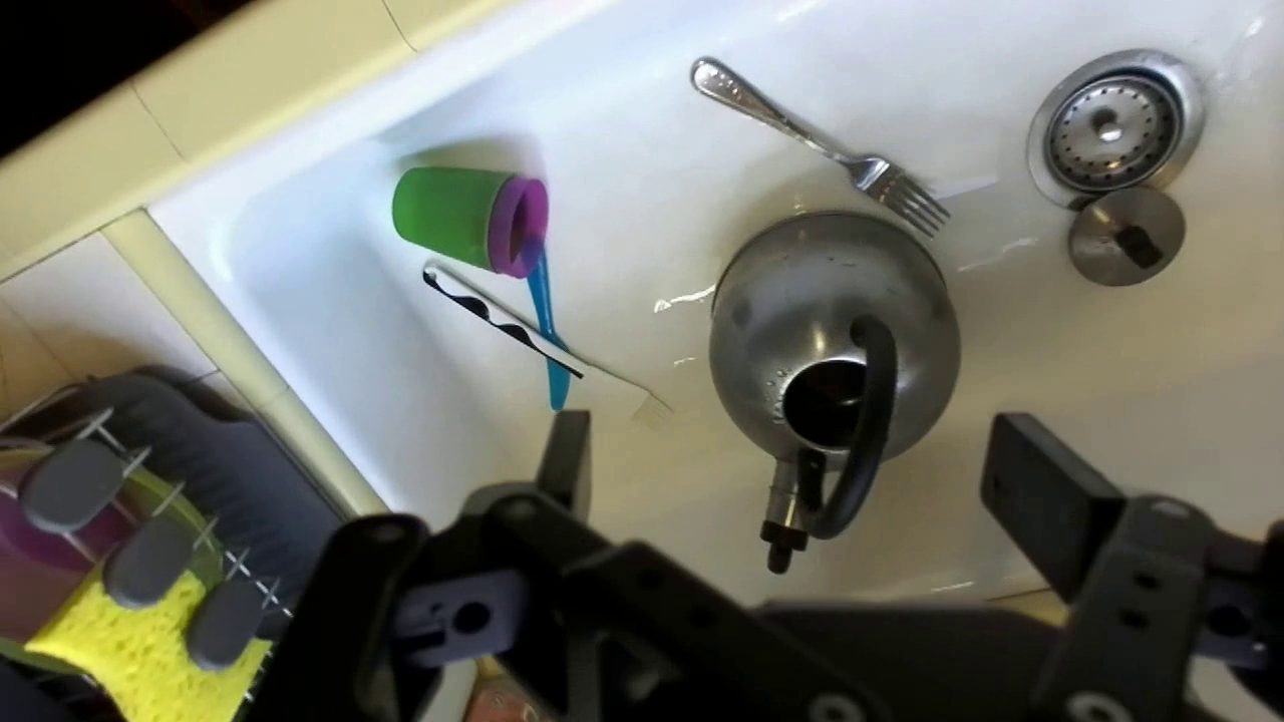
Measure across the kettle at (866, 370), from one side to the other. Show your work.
Actual size ≈ 17.0 cm
Edge pixels: (728, 412), (959, 343)
Size in the image = √((959 − 728)² + (412 − 343)²) = 241 px
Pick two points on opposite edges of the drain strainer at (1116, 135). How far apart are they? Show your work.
Actual size ≈ 9.2 cm
Edge pixels: (1096, 60), (1129, 185)
Size in the image = √((1129 − 1096)² + (185 − 60)²) = 129 px
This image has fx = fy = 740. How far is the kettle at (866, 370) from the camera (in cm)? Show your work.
Distance = focal length × actual size ÷ size in the image = 740 × 17.0 ÷ 241 = 52.2 cm
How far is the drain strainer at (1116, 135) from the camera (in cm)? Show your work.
Distance = focal length × actual size ÷ size in the image = 740 × 9.2 ÷ 129 = 52.8 cm
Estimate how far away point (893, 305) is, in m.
0.50
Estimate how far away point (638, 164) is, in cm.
56.3
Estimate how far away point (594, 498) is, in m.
0.74
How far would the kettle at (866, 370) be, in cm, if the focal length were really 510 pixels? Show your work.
Distance = focal length × actual size ÷ size in the image = 510 × 17.0 ÷ 241 = 36.0 cm
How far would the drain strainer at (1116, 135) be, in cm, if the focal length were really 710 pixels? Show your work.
Distance = focal length × actual size ÷ size in the image = 710 × 9.2 ÷ 129 = 50.6 cm
